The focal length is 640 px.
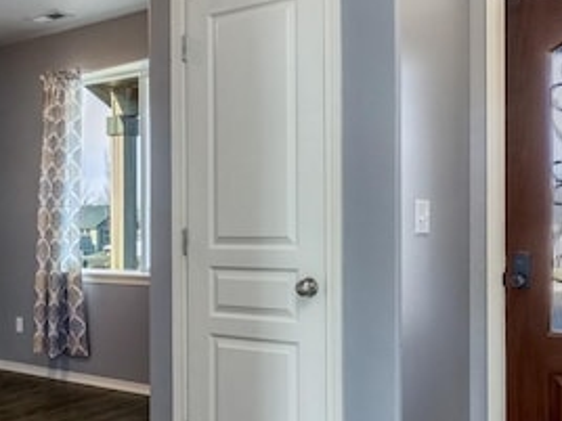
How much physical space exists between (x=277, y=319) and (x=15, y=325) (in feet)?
12.7

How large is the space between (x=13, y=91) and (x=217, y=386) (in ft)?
13.2

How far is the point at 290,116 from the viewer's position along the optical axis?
2.31 m

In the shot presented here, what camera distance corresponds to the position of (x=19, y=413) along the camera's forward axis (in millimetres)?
4145

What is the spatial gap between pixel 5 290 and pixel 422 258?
14.2 ft

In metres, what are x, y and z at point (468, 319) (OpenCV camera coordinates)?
(0.78, 0.46, 2.66)

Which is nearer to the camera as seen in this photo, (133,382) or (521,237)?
(521,237)

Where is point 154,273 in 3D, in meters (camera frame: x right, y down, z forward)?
(-0.52, 0.26, 2.64)

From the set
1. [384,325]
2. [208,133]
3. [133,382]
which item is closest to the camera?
[384,325]

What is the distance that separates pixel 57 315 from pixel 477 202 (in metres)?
3.50

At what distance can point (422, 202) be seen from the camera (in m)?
2.26

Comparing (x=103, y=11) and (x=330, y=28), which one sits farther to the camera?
(x=103, y=11)

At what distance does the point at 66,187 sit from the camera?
4.95 meters

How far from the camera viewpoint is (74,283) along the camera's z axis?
16.2 feet

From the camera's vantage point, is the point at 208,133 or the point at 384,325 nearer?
the point at 384,325

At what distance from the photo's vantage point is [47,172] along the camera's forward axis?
4.99 metres

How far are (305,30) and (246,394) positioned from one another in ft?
4.40

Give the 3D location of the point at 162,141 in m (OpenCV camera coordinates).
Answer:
(-0.48, -0.28, 2.62)

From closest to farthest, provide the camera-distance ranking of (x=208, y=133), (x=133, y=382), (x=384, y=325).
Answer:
1. (x=384, y=325)
2. (x=208, y=133)
3. (x=133, y=382)

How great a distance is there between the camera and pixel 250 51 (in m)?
2.40

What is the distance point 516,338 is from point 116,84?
3.65 m

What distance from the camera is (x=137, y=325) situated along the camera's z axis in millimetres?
4705

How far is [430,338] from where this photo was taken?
7.61ft
